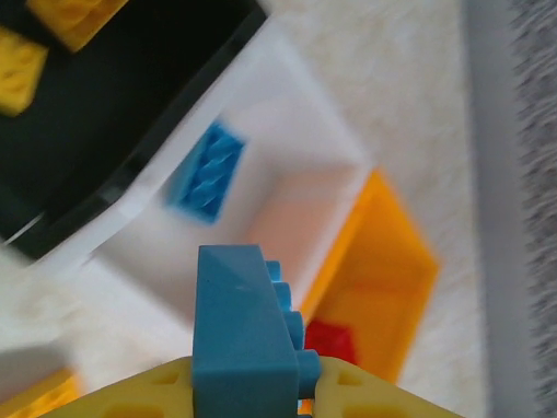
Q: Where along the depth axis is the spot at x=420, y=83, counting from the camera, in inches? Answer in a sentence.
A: The spot at x=420, y=83 lies at roughly 20 in from the camera.
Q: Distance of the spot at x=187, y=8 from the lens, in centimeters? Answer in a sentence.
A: In this image, the depth of the spot at x=187, y=8 is roughly 26 cm.
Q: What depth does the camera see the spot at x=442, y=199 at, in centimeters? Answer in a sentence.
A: The range from the camera to the spot at x=442, y=199 is 53 cm.
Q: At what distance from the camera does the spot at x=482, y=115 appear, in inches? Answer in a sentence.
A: From the viewpoint of this photo, the spot at x=482, y=115 is 25 in away.
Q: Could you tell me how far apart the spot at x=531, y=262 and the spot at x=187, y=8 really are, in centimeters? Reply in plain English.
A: Straight-line distance, the spot at x=531, y=262 to the spot at x=187, y=8: 56 cm.
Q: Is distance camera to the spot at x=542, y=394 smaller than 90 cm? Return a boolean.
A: True
